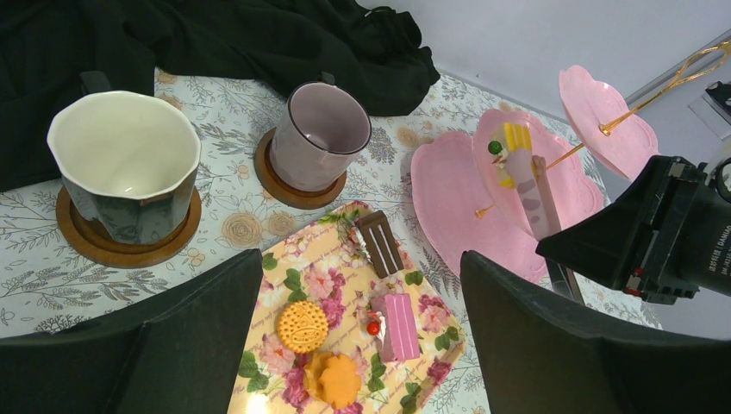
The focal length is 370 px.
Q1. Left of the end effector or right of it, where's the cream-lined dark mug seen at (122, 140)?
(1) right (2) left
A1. 2

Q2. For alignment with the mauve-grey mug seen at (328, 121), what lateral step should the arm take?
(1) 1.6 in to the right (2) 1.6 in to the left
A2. 2

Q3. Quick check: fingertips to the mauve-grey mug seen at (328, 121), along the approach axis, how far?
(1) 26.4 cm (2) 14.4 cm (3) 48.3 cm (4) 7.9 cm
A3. 1

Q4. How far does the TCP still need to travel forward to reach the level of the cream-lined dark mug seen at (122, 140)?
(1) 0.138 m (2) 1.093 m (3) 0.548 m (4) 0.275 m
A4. 1

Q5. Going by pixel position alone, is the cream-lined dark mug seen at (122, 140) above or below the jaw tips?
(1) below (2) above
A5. 2

